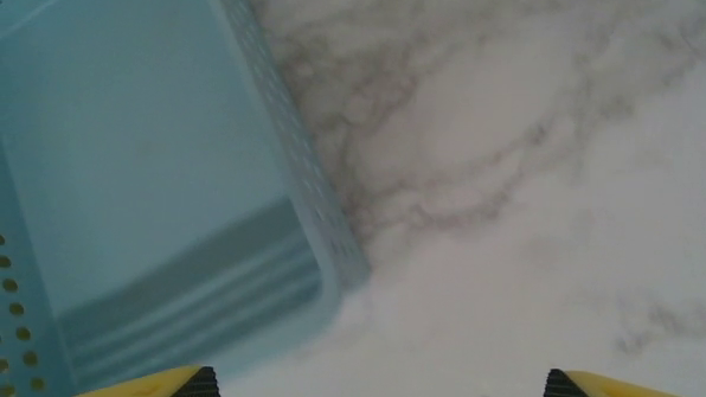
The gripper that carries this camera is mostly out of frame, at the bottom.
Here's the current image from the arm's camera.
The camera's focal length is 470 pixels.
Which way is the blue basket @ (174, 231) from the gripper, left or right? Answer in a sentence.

To reach the blue basket @ (174, 231), the hand has to go left.

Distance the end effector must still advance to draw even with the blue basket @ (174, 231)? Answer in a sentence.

The fingertips would draw even with the blue basket @ (174, 231) after a forward move of 0.166 meters.

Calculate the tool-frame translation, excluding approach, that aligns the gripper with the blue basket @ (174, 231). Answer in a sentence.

The in-plane displacement from the gripper axis to the blue basket @ (174, 231) amounts to 0.119 meters left and 0.055 meters down.

